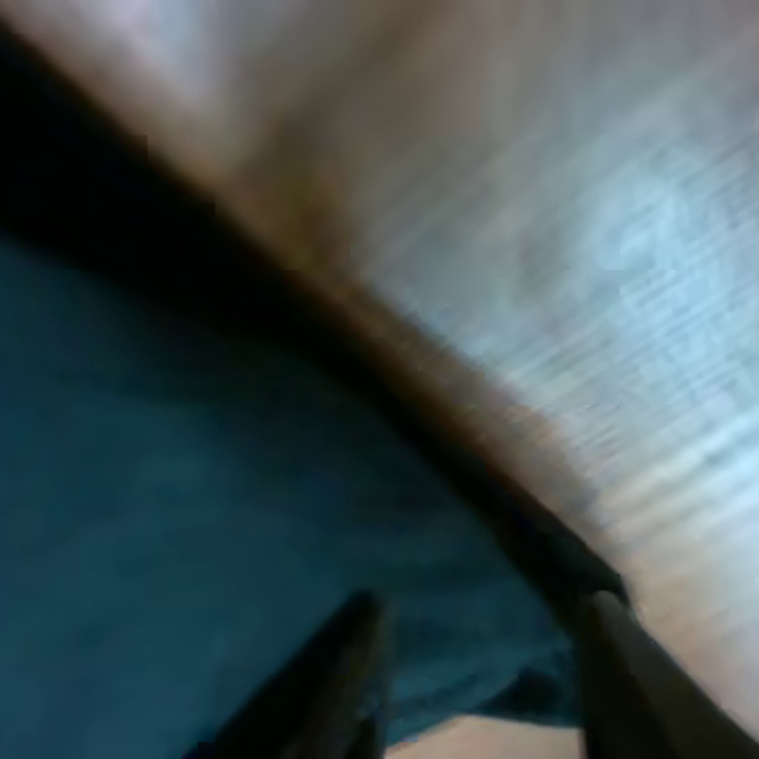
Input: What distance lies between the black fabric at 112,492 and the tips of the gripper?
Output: 0.084 m.
